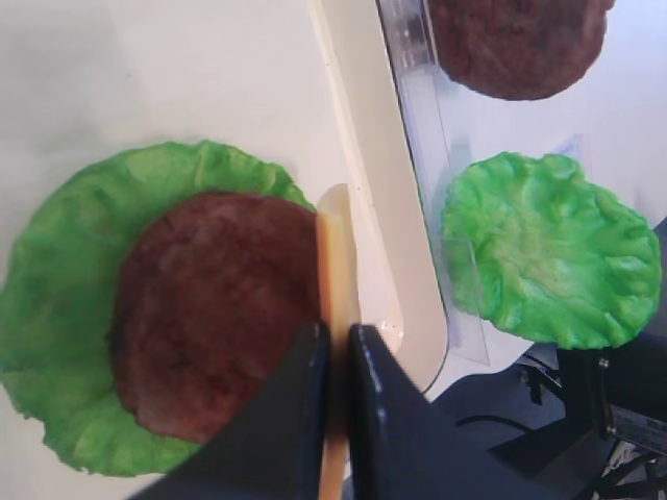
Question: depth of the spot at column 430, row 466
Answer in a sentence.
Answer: It's roughly 6.5 cm from the lens.

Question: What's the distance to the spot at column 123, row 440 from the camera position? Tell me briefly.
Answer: 17.6 cm from the camera.

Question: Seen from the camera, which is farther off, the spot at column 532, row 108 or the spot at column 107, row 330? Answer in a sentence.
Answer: The spot at column 532, row 108 sits farther back.

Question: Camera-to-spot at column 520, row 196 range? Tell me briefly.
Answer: Close to 26.9 cm.

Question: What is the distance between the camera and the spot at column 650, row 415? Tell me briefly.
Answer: Estimated at 41.8 cm.

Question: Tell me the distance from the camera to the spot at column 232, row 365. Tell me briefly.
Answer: 17.5 cm or so.

